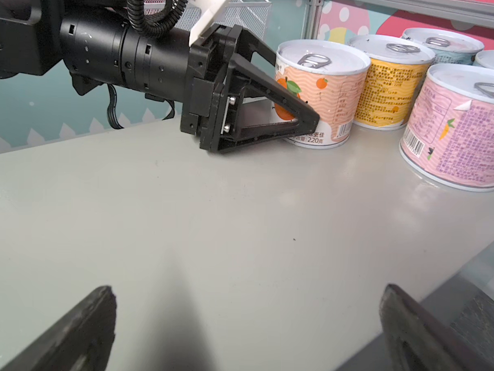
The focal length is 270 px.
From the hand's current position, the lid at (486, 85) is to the right.
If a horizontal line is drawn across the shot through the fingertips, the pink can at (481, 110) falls above it.
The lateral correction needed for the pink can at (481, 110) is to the right.
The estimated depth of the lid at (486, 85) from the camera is 19.3 centimeters.
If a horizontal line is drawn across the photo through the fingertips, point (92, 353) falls below it.
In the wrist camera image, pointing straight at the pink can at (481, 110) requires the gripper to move up.
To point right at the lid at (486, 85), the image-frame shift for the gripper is up.
